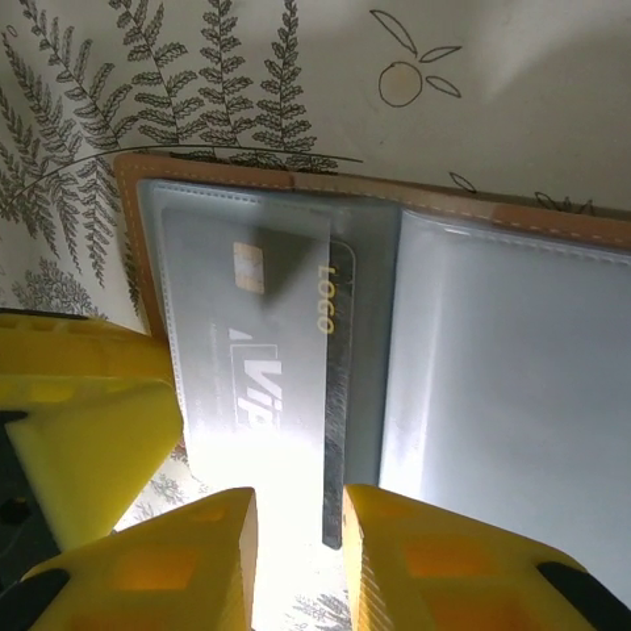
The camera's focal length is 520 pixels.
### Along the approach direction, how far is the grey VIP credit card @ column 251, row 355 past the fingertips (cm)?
about 4.1 cm

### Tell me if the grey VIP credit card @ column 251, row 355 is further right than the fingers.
no

